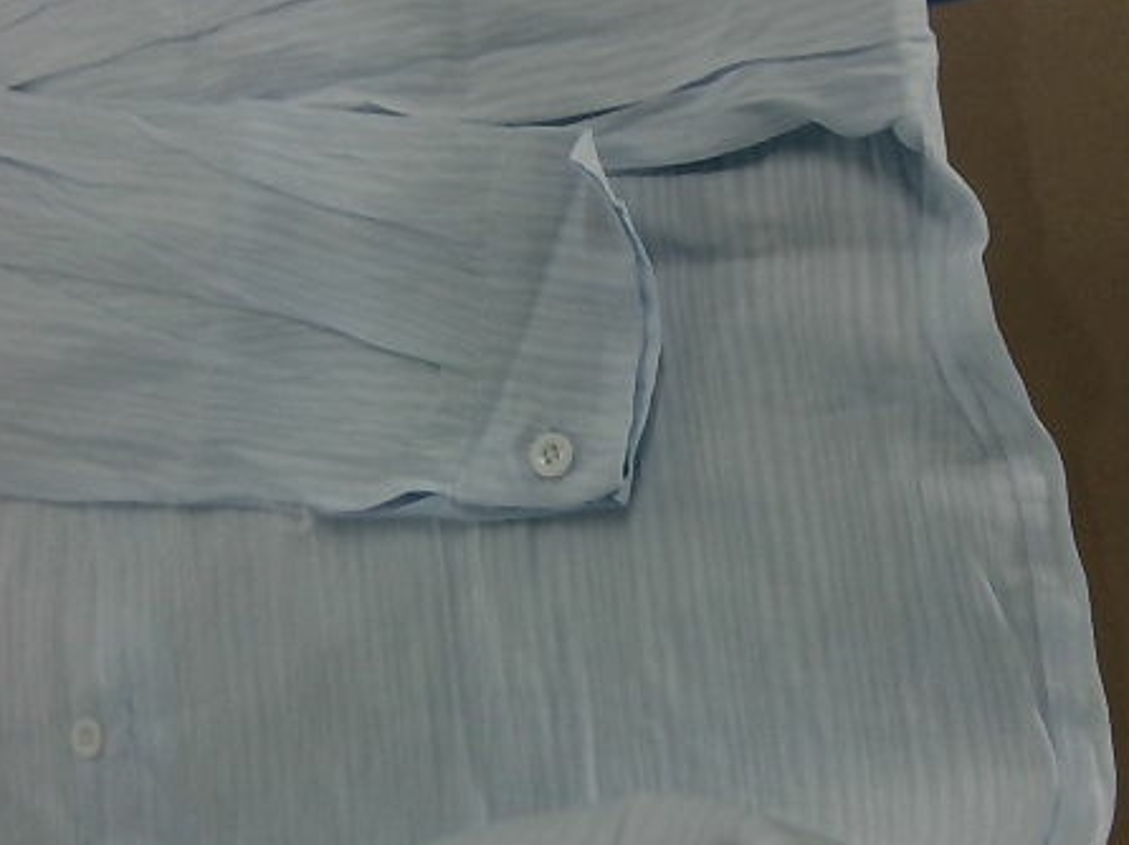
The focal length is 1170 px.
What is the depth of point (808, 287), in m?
0.312
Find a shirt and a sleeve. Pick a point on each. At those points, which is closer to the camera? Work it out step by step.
Shirt: pixel (456, 479), depth ≈ 33.1 cm
Sleeve: pixel (132, 302), depth ≈ 37.1 cm
Depths: 33.1 < 37.1
Closer: shirt
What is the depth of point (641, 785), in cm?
31.1
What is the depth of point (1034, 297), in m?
0.298
